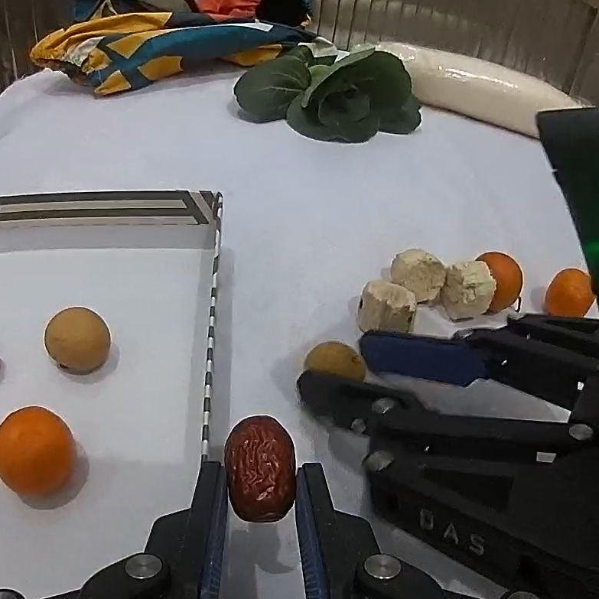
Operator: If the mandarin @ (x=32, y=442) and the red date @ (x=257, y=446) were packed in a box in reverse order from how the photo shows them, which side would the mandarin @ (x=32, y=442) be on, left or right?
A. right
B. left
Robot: A
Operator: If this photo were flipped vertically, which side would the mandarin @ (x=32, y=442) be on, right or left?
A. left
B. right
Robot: A
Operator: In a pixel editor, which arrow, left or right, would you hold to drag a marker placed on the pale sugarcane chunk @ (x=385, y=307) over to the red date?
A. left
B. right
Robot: A
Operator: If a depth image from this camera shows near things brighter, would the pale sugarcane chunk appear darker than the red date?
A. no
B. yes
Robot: B
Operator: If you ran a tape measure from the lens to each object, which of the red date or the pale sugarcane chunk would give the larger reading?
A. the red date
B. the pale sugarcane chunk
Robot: B
